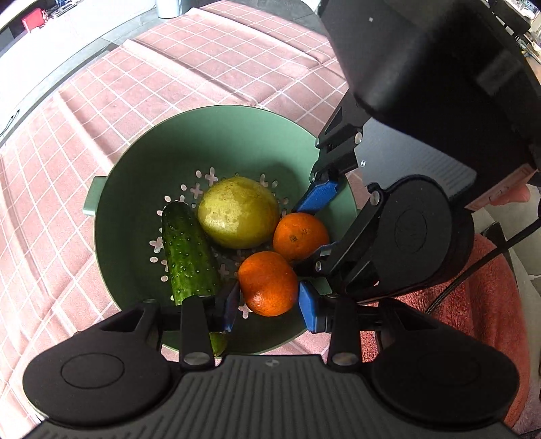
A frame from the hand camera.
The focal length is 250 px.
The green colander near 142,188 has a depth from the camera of 192 mm.
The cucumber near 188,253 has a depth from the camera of 165 mm.
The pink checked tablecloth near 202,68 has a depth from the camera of 313 mm.
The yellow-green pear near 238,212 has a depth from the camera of 182 mm.
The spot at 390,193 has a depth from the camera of 105 mm.
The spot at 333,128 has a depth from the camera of 161 mm.
